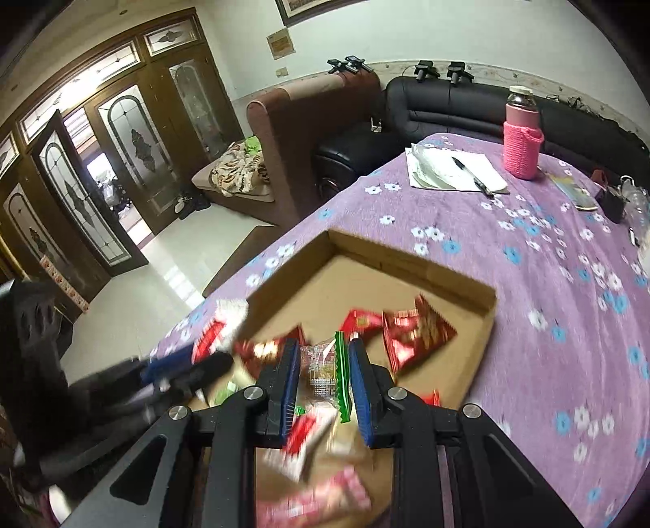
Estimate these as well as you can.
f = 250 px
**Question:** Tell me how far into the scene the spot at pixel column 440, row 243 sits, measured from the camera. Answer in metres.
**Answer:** 0.284 metres

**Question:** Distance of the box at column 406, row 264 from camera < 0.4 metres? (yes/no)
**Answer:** Yes

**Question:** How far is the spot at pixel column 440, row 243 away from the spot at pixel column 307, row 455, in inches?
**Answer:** 10.7 inches

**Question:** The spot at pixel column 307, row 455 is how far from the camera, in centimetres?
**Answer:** 15.7 centimetres

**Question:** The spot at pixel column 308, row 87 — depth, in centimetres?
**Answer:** 103.6 centimetres

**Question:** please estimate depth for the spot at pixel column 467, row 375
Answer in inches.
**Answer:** 6.0 inches

